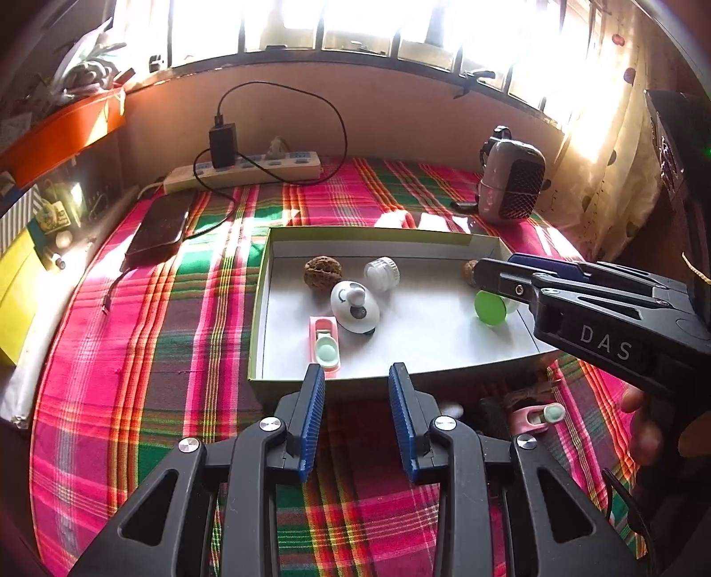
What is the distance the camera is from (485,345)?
0.692 feet

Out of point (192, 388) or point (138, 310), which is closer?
point (192, 388)

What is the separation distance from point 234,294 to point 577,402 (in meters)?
0.33

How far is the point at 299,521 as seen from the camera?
11.4 centimetres

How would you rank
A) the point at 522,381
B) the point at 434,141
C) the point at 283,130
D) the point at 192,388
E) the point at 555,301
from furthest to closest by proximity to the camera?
the point at 434,141 > the point at 283,130 > the point at 522,381 > the point at 192,388 > the point at 555,301

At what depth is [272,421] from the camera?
0.08 metres

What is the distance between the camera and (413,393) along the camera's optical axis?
0.312 feet

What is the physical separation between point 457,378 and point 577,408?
5.54 inches

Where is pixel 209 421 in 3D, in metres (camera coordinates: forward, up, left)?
(0.146, -0.077, 0.094)

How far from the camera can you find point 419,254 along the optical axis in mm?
272

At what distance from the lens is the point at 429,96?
0.41 m

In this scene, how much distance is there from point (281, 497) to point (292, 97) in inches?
21.37

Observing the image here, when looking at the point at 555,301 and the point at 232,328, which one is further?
the point at 232,328

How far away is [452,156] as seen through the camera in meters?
0.52

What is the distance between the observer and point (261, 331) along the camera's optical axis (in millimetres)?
179

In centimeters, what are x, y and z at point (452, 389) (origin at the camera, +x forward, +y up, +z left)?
(18.0, -6.3, -6.9)

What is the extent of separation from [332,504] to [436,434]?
0.10 m

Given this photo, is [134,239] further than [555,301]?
Yes

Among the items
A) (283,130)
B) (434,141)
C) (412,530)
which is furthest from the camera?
(434,141)

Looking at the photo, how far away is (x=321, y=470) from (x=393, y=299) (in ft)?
0.49

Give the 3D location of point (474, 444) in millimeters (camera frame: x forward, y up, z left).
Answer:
(67, -42, -35)

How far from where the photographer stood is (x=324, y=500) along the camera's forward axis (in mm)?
125

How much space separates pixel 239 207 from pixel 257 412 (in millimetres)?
268
